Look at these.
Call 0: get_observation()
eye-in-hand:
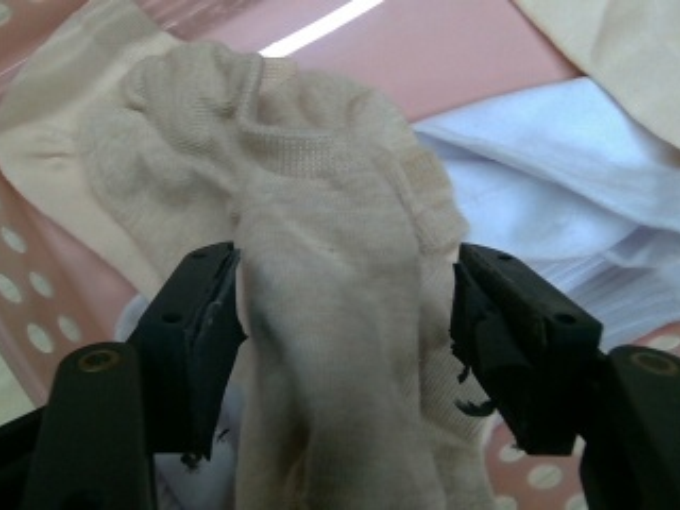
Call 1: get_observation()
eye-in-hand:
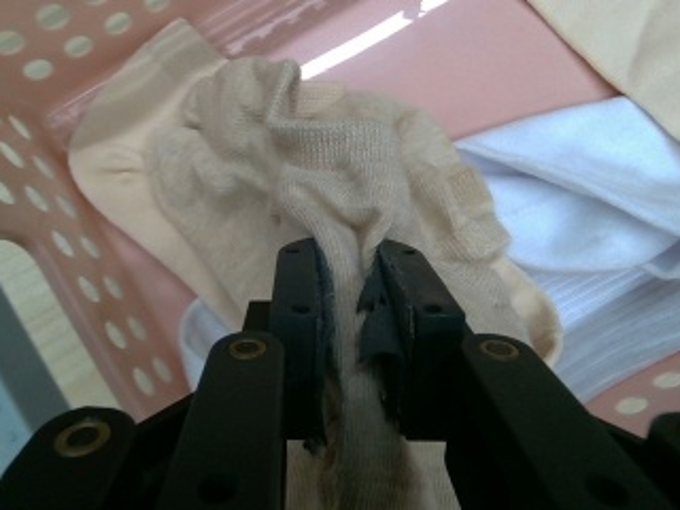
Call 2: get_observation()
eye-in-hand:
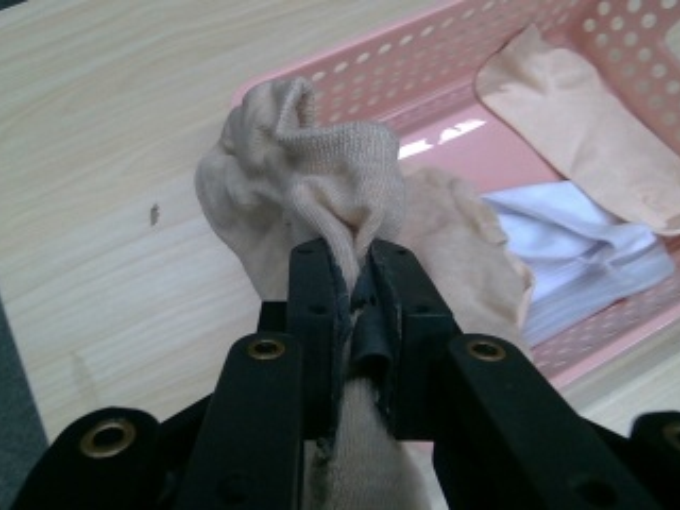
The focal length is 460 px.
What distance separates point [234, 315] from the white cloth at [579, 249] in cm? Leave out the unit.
21.9

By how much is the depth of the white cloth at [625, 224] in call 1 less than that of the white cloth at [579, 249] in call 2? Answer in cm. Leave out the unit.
14.5

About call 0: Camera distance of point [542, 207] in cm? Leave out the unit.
14.7

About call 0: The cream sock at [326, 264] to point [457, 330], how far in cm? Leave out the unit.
3.1

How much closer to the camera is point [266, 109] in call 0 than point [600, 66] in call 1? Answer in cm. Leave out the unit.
5.0

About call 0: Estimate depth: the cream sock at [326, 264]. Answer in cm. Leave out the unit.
9.3

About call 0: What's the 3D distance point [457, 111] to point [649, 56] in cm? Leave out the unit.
7.4

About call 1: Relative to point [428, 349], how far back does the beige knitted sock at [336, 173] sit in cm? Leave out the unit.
4.0

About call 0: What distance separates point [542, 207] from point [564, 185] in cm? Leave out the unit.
0.9

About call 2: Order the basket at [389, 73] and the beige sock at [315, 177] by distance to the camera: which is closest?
beige sock

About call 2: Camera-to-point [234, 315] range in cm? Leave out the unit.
29.4

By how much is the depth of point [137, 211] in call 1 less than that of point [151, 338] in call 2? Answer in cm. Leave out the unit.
12.8

